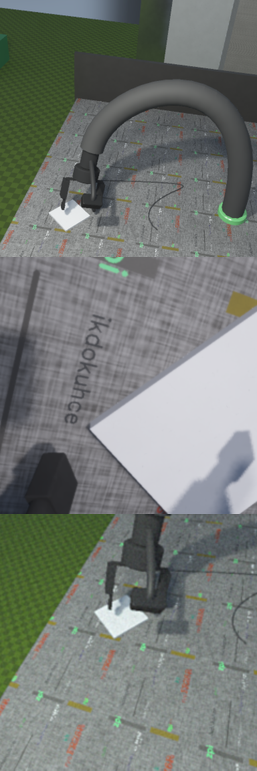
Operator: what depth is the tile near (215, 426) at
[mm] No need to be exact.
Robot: Around 138 mm.
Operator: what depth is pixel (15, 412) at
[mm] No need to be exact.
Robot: Around 133 mm.
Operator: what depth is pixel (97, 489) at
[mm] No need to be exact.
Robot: Around 150 mm.
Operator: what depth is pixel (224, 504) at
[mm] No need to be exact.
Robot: Around 155 mm.
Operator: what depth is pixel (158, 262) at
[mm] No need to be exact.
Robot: Around 117 mm.
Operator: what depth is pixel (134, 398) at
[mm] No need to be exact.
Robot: Around 129 mm.
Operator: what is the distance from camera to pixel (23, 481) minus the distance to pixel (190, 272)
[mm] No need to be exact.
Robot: Around 26 mm.
